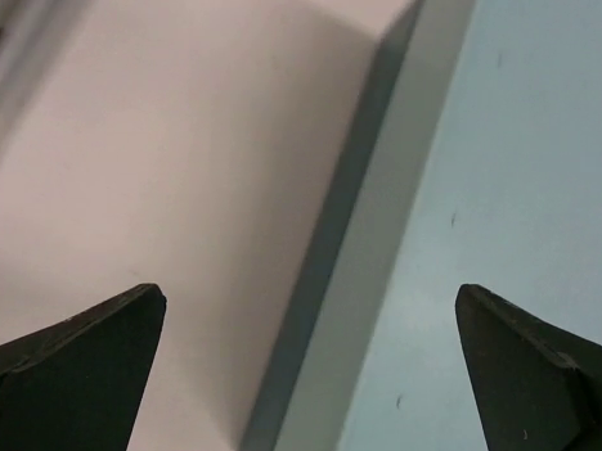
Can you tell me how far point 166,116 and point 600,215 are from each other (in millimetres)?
282

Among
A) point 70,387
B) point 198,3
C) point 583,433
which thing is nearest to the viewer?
point 583,433

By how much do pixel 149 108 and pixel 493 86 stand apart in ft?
0.768

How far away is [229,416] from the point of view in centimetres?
34.7

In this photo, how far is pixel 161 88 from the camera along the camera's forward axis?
36.5cm

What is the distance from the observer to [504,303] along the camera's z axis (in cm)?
11.9

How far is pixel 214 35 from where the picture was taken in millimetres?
378

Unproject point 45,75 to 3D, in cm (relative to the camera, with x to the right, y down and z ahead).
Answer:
(-17.1, -10.1, 35.2)

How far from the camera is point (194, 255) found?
35.6 cm

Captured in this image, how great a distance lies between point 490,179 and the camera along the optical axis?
230 millimetres

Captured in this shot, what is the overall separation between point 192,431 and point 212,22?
0.956 feet

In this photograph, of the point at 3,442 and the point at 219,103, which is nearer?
the point at 3,442

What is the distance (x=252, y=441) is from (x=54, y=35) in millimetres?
307

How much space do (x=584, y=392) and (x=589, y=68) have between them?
233mm

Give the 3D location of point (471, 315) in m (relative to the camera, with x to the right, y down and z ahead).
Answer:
(0.046, 0.024, 0.133)

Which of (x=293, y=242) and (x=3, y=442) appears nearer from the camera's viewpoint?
(x=3, y=442)

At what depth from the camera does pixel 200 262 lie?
1.168 feet

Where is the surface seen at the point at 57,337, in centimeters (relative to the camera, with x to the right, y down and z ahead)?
(-4.8, 2.2, 10.2)

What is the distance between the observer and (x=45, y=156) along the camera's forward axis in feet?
1.128

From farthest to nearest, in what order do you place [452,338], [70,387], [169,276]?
[169,276]
[452,338]
[70,387]

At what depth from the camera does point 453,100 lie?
231mm

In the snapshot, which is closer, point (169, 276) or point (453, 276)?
point (453, 276)

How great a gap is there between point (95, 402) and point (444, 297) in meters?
0.153
